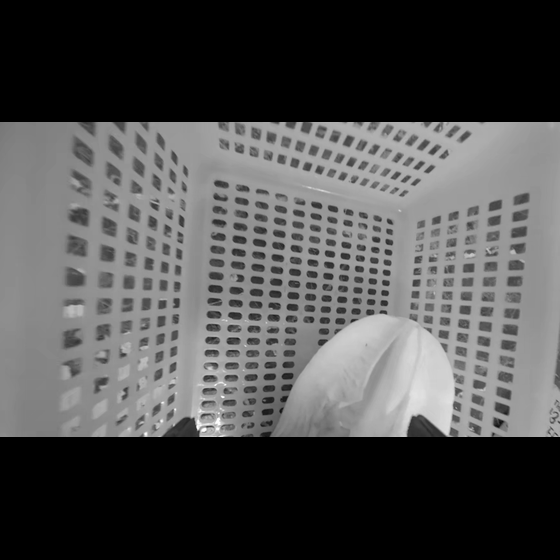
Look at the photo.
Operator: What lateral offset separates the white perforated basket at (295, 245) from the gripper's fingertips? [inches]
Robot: Left 0.1 inches
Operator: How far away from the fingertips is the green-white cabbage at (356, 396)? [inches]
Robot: ~2.2 inches
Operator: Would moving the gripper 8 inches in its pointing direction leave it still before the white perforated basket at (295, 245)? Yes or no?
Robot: No
